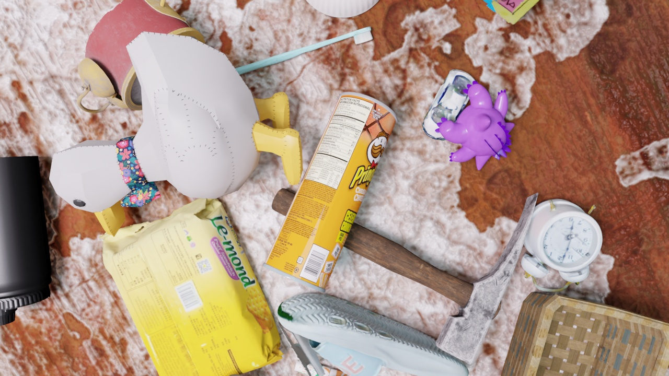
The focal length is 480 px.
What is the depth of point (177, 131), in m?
0.449
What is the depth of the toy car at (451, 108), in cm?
58.8
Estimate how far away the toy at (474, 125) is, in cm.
57.1
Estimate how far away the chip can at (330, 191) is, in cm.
54.5
